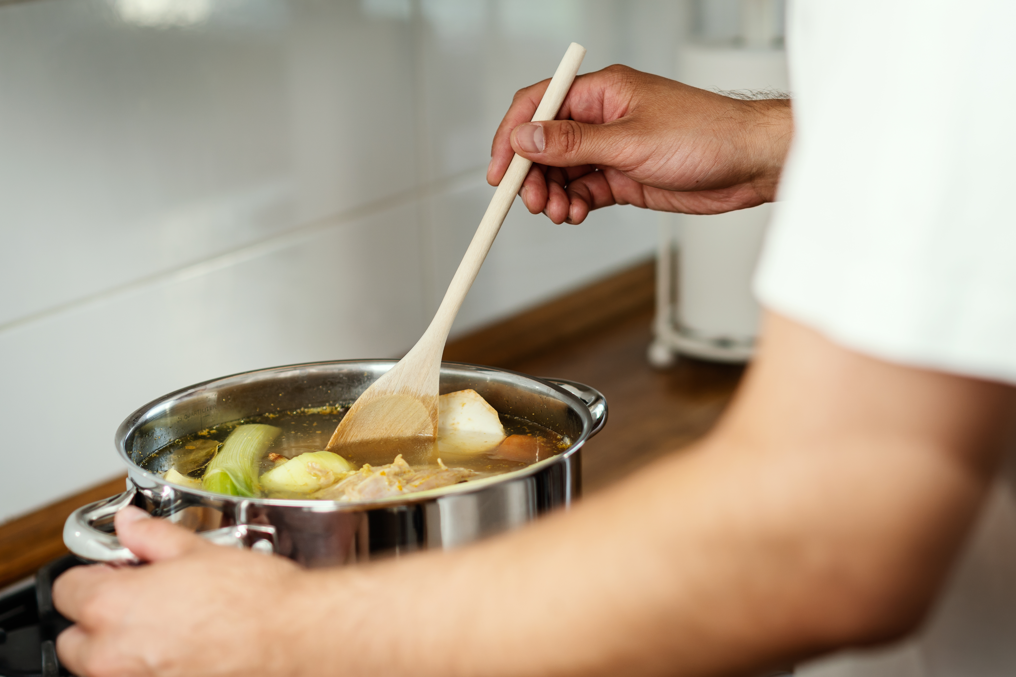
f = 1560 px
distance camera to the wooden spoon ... 93.9 cm
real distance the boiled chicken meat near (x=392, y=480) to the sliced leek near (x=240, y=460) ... 9.9 cm
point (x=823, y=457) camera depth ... 61.1 cm
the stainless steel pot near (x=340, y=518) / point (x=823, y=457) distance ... 24.6 cm
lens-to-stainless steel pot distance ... 74.5 cm
